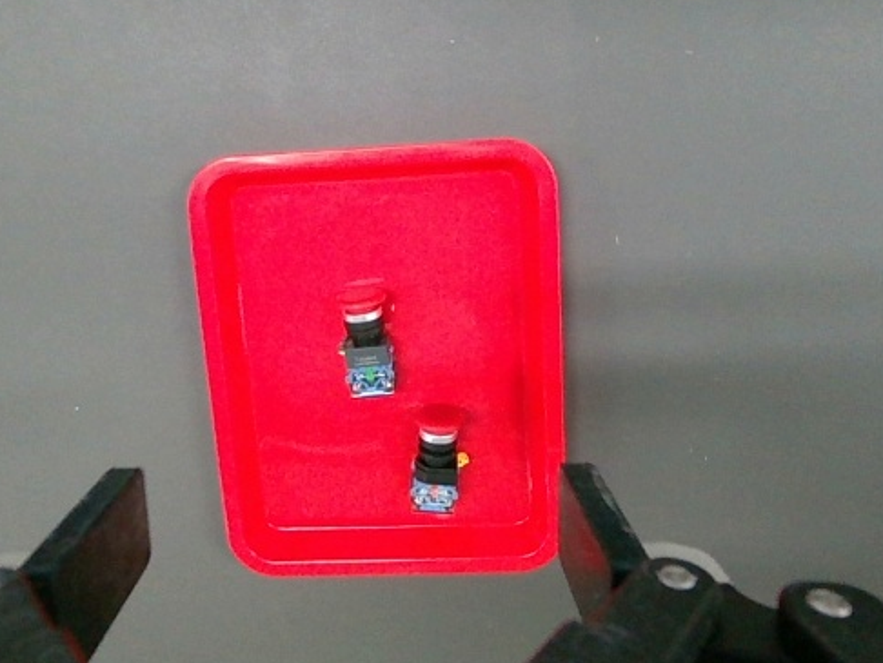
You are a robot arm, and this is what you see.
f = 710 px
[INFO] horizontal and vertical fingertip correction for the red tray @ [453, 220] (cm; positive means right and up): (5, 5)
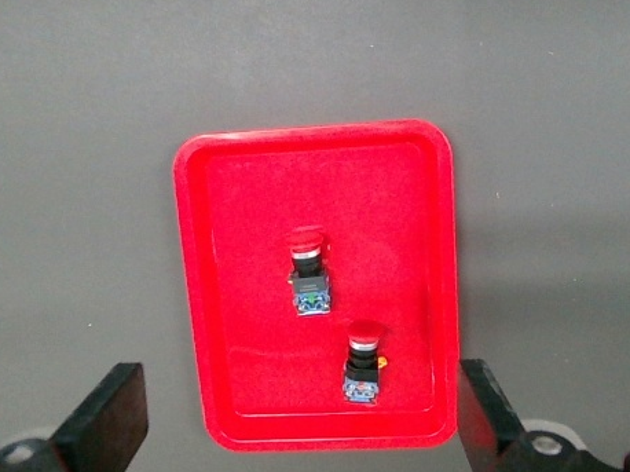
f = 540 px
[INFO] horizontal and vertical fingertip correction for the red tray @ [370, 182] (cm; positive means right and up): (4, 4)
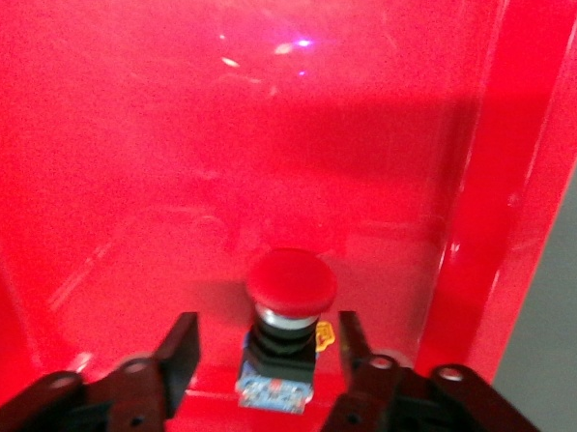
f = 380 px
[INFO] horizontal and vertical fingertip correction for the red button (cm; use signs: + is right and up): (1, 3)
